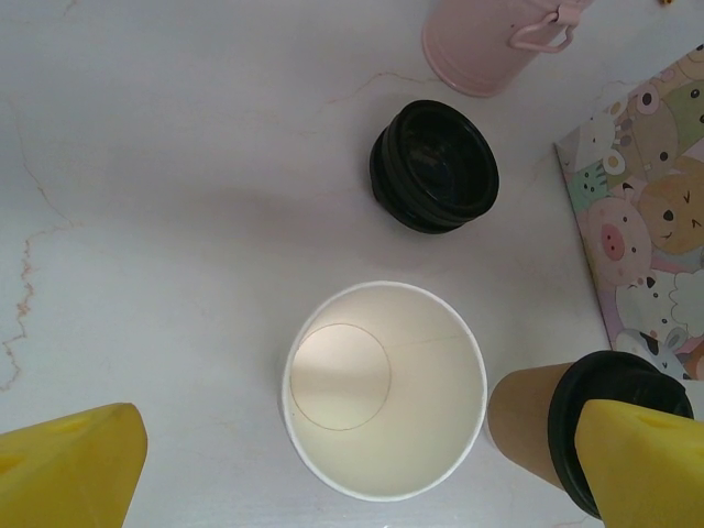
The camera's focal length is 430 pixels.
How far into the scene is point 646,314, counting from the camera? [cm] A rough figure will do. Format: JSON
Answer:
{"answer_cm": 31}
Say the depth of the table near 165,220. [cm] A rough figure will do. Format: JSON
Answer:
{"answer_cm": 28}
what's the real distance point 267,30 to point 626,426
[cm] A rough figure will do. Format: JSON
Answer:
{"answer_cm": 34}
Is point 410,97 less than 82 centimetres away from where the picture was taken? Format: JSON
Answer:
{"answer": true}
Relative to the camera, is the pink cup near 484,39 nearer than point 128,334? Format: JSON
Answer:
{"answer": false}
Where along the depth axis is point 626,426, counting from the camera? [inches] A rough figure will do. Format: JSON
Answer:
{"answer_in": 3}
